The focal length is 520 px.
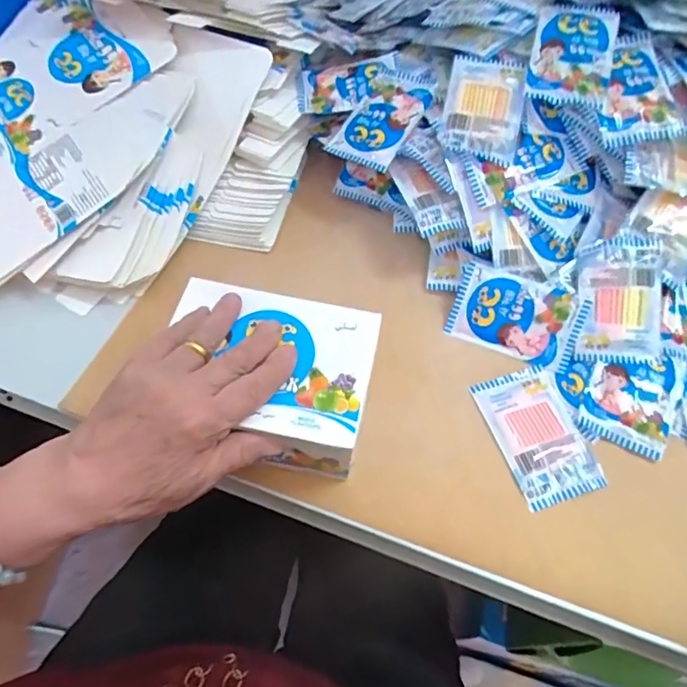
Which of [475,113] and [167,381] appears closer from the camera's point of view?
[167,381]

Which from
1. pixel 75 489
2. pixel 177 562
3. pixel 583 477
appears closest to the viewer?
pixel 75 489

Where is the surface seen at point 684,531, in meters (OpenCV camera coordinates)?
(0.247, 0.136, 0.378)

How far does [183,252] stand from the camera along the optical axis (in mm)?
483

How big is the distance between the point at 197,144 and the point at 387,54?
0.213m

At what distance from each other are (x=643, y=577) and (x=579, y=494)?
0.070 m

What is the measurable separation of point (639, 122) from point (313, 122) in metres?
0.287

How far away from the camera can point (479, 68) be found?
1.488ft

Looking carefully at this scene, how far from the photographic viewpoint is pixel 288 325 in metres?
0.364

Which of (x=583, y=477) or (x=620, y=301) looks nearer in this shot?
(x=583, y=477)

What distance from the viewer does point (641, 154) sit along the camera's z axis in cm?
42.7

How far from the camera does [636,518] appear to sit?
1.267 feet

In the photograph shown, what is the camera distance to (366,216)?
513 mm

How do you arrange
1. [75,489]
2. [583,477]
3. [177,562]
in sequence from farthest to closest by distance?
[177,562] > [583,477] > [75,489]

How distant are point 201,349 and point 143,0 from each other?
0.391m

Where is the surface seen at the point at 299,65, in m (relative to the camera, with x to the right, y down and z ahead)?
(-0.044, -0.278, 0.522)

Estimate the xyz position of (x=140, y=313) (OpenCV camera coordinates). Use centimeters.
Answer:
(-17.5, -2.6, 45.0)

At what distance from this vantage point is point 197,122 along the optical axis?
0.492m

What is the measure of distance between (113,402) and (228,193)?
0.262 metres

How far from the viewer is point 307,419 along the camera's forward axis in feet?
1.088

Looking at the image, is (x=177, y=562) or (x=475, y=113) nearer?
(x=475, y=113)

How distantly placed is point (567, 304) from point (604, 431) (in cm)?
10.6

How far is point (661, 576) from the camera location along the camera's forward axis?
370mm
